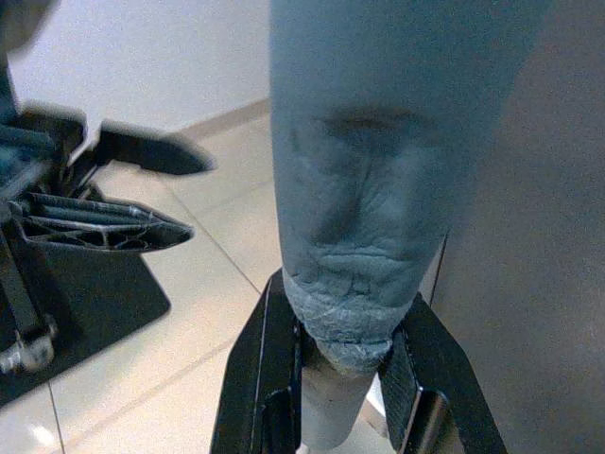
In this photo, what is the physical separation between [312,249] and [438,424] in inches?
1.51

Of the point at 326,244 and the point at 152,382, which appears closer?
the point at 326,244

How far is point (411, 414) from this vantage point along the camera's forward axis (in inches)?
2.72

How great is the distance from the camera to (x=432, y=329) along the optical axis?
0.249 feet

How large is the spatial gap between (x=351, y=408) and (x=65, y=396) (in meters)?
0.958

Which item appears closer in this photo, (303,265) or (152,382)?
(303,265)

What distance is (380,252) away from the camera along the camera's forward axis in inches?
2.39

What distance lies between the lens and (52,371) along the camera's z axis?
87.4cm

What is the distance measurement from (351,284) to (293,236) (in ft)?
0.041

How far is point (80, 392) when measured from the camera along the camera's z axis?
837mm

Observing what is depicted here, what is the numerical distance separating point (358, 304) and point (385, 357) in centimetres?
2.0

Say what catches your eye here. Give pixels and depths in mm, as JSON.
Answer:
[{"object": "grip", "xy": [378, 189], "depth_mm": 57}]

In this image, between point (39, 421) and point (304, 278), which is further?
point (39, 421)

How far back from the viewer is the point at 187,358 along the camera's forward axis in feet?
2.865

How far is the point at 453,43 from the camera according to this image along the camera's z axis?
0.058 metres

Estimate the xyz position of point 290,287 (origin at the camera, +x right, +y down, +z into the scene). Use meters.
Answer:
(-0.002, 0.012, 0.070)

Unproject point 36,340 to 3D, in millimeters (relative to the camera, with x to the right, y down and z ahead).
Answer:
(-632, 288, 911)

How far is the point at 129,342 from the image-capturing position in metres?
0.909
